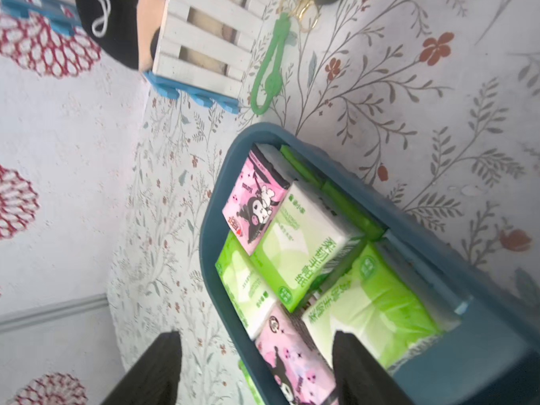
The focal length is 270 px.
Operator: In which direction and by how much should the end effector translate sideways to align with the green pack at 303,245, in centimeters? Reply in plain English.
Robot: In the left-right direction, the green pack at 303,245 is displaced from the claw by 3 centimeters right.
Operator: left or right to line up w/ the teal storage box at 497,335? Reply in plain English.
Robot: In this image, the teal storage box at 497,335 sits on the gripper's right.
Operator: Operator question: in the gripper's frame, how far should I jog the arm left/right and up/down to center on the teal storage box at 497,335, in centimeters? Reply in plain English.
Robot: To center the teal storage box at 497,335 on the tool axis, the gripper moves 13 centimeters right and 4 centimeters down.
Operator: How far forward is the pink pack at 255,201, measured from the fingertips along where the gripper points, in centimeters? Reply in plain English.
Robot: The remaining forward travel before the fingers are even with the pink pack at 255,201 is 12 centimeters.
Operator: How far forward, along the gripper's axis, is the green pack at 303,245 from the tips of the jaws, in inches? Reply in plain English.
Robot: The forward offset of the green pack at 303,245 from the gripper's fingertips along the gripper's axis is 3 inches.
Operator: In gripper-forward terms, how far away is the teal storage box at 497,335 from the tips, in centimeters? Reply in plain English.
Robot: Depth-wise, along the approach, the teal storage box at 497,335 lies in front of the fingers by 4 centimeters.
